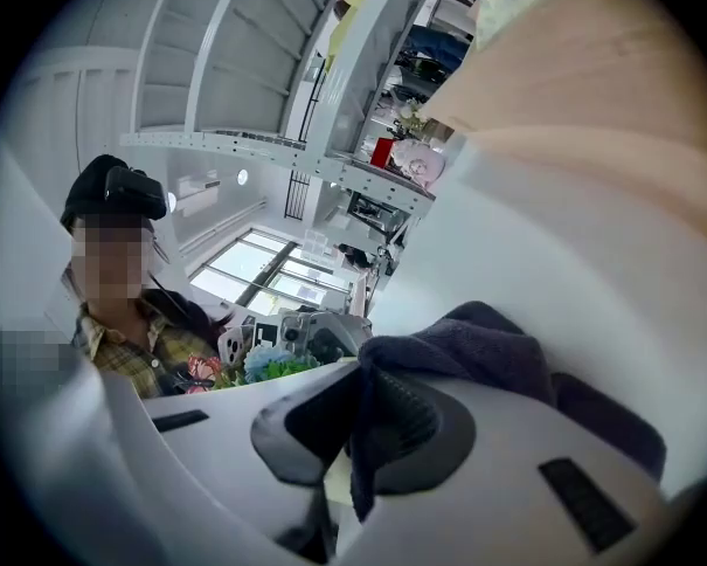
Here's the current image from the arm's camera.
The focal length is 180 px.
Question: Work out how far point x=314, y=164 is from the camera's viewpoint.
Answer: Approximately 35.9 centimeters.

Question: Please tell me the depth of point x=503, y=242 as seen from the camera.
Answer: Approximately 9.7 centimeters.

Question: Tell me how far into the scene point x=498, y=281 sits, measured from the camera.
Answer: Approximately 9.5 centimeters.

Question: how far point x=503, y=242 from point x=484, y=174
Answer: Approximately 8.9 centimeters.

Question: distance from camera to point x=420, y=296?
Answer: Approximately 20.6 centimeters.

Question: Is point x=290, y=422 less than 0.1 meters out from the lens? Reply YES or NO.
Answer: YES.

